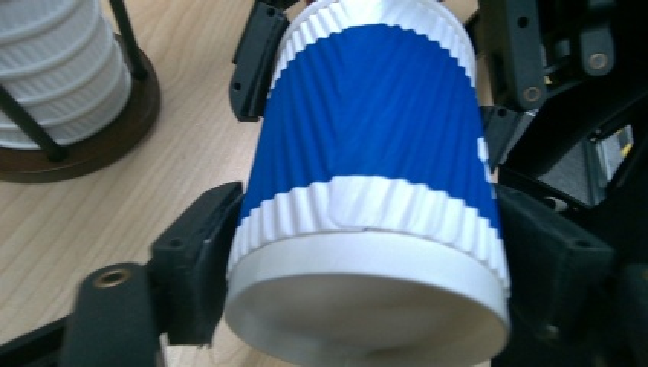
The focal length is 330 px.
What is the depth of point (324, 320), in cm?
6.7
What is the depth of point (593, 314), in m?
0.064
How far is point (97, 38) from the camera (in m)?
0.149
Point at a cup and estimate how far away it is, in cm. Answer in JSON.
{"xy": [367, 274], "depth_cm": 5.1}
